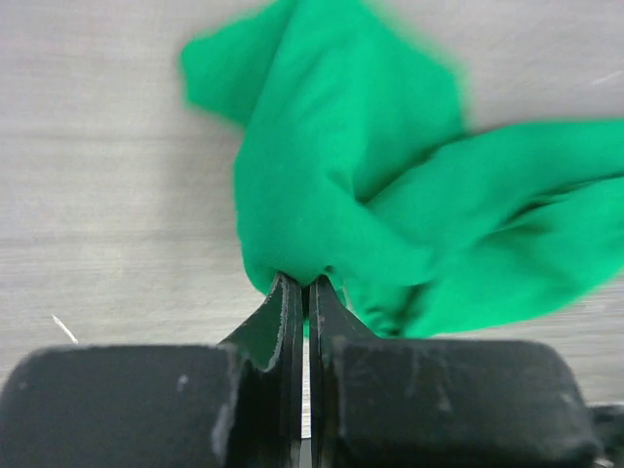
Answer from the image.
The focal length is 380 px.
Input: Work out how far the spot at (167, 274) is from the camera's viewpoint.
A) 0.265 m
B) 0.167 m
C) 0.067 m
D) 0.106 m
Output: A
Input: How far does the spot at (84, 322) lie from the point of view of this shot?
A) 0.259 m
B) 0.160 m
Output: A
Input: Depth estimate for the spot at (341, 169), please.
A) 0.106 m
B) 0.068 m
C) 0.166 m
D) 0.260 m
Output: D
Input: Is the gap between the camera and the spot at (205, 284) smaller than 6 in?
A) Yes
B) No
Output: B
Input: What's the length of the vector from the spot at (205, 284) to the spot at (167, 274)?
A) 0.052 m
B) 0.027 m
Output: B
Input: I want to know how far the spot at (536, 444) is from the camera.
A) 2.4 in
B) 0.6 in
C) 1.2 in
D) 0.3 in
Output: C
